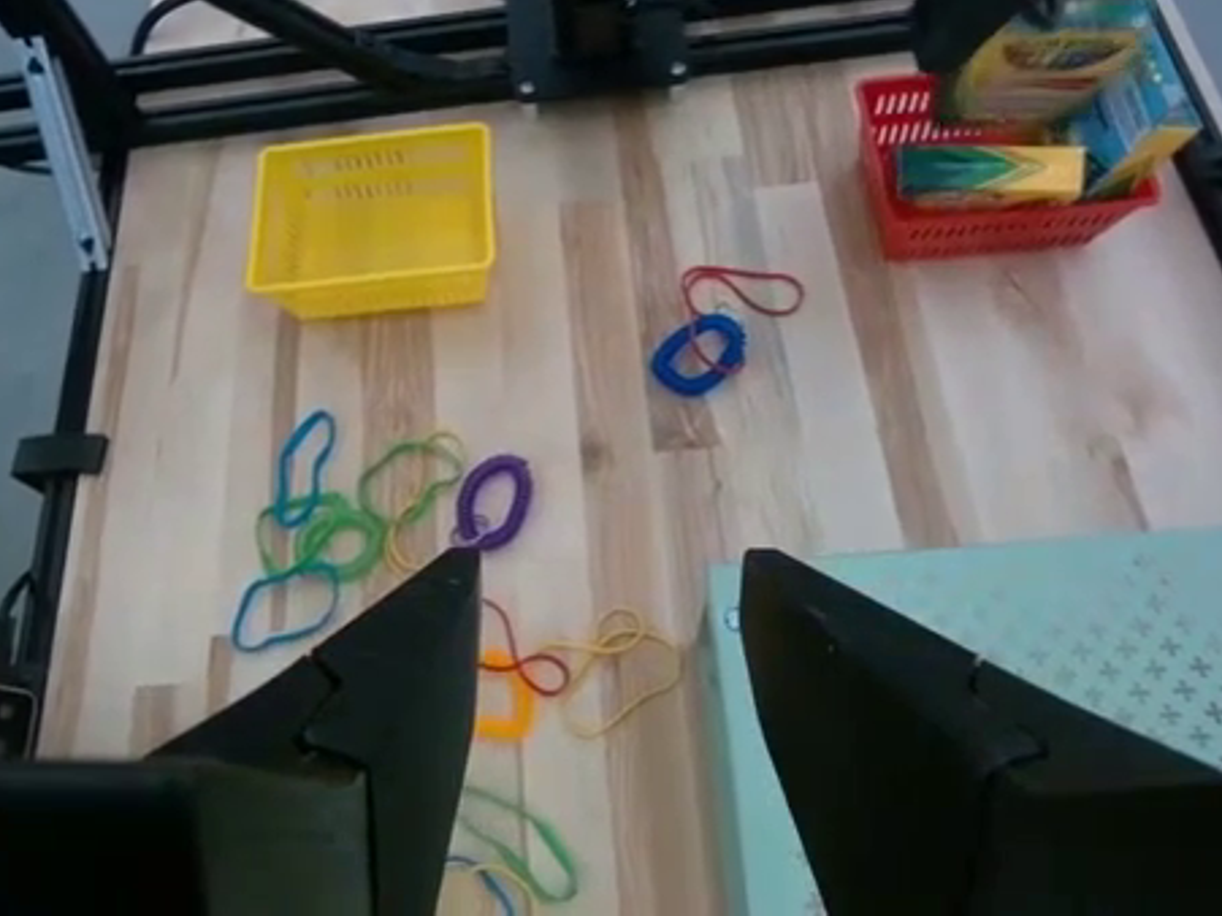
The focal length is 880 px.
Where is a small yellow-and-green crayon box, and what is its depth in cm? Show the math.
Pixel: (952, 174)
Edge pixels: (898, 174), (1082, 174)
Size in pixels = 1082 - 898 = 184 px
Real size ~ 9.6 cm
Distance = focal length * real size / size in pixels = 880 * 9.6 / 184 = 45.9 cm
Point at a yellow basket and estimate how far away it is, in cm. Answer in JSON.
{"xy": [375, 201], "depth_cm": 61.0}
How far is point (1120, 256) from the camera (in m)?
0.545
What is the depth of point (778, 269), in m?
0.567
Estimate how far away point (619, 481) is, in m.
0.521
